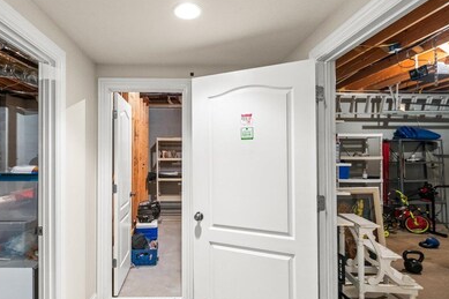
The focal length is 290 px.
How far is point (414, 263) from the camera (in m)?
3.455
